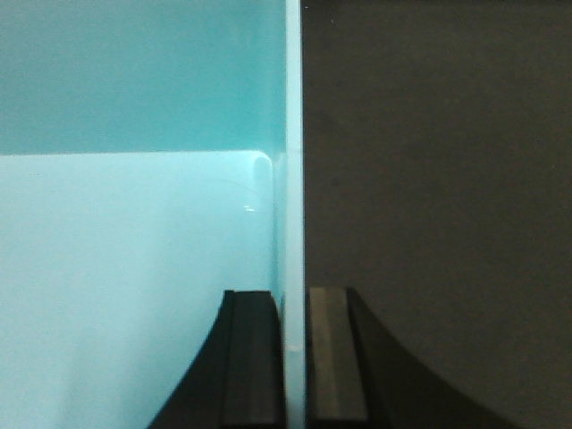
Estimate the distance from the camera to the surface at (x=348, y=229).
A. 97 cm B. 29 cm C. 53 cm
C. 53 cm
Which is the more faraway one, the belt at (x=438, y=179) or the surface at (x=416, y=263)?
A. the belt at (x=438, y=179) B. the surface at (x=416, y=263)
A. the belt at (x=438, y=179)
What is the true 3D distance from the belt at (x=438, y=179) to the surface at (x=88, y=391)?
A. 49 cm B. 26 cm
A. 49 cm
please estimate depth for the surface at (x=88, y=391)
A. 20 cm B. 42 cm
A. 20 cm
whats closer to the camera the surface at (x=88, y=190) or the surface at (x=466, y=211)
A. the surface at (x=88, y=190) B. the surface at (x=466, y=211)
A. the surface at (x=88, y=190)
